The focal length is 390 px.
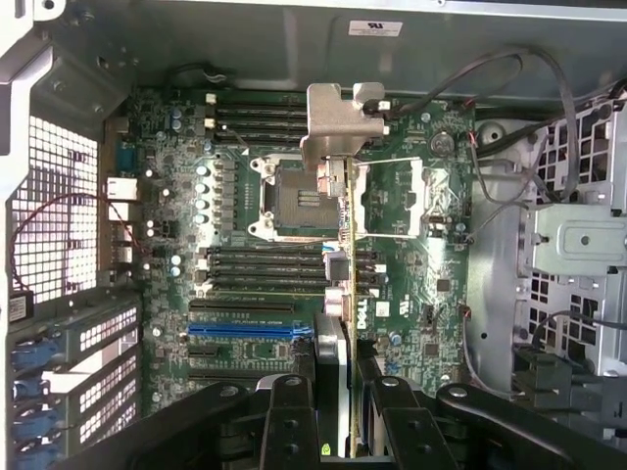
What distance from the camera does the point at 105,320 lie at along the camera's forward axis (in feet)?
0.889

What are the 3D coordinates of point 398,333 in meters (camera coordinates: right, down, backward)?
(0.076, 0.083, -0.340)

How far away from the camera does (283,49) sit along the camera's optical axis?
0.256 metres

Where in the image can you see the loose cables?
(562, 82)

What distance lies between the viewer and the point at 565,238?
0.857 feet

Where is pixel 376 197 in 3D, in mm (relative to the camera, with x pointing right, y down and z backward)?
(56, -37, -334)

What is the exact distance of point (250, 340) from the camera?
0.338m

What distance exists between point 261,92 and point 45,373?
25.7 centimetres

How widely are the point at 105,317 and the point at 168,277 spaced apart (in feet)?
0.232

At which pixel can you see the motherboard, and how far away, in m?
(421, 295), 0.339 m

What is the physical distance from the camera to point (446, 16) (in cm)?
19.2

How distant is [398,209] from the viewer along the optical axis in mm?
336

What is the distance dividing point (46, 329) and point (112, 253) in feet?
0.321

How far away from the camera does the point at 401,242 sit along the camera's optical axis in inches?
13.27

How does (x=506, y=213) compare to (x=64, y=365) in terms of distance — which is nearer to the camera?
(x=64, y=365)

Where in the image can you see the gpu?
(350,246)

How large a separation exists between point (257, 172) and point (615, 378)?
1.008ft

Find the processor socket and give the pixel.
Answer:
[295, 191]

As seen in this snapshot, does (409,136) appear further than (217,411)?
Yes

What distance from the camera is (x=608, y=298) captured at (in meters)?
0.267

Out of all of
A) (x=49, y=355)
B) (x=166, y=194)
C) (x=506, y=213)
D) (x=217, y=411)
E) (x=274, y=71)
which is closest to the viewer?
(x=217, y=411)
